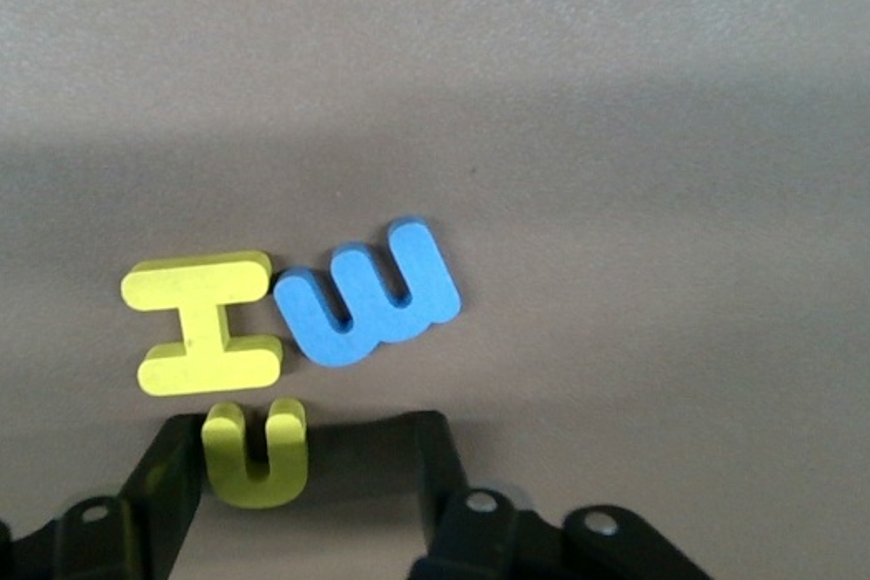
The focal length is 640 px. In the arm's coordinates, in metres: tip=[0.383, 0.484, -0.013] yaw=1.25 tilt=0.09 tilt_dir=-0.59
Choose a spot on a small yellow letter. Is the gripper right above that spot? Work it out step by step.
Small yellow letter: pixel (257, 489)
Going straight down, the gripper lands at: (307, 441)
Error right in the image ≈ -0.010 m
Error up in the image ≈ -0.003 m
Image right, in the arm's axes = (cos(yaw), sin(yaw)) = (cos(1.25), sin(1.25)) = (0.315, 0.949)
Image up, in the arm's axes = (-sin(yaw), cos(yaw)) = (-0.949, 0.315)
Move = error right * image right + error up * image up = -0.010 * (0.315, 0.949) + (-0.003) * (-0.949, 0.315) = (0.000, -0.010) m
New position = tip + move = (0.383, 0.484) + (0.000, -0.010) = (0.383, 0.474) m
Length of the move = sqrt(0.000^2 + (-0.010)^2) = 0.010 m
Lined up (within 0.02 m)? 0.010 < 0.02, so yes
